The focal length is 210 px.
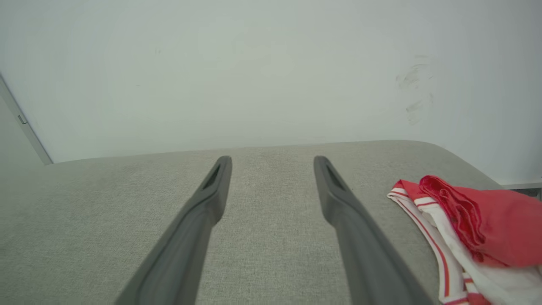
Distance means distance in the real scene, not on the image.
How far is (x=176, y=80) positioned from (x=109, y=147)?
16.68 inches

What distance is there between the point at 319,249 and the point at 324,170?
174mm

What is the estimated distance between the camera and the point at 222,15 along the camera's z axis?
57.3 centimetres

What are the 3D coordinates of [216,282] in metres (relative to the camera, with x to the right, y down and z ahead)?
(-0.055, 0.136, 0.210)

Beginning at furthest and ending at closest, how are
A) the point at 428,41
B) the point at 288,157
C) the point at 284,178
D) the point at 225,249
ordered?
1. the point at 428,41
2. the point at 288,157
3. the point at 284,178
4. the point at 225,249

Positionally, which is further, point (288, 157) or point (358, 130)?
point (358, 130)

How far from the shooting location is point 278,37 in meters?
0.581

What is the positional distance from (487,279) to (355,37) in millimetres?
577

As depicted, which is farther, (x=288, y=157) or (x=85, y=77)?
(x=85, y=77)

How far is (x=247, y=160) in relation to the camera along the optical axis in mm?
440

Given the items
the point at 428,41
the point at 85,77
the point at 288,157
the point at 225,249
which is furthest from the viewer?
the point at 85,77

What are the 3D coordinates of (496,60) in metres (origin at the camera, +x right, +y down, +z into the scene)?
(0.629, -0.248, 0.539)

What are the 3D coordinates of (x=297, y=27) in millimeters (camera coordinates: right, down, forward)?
(76, -337, 565)

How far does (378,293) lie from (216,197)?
6.1 centimetres

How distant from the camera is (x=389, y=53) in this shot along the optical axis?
0.565 metres

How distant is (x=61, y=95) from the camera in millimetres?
730

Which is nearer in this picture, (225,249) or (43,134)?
(225,249)

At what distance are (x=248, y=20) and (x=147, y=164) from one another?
0.464 meters

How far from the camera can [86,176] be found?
453mm

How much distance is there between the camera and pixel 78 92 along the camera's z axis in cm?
72.0

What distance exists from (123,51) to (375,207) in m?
0.809

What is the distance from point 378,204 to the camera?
28.6 centimetres

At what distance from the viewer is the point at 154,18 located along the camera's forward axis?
59.3cm
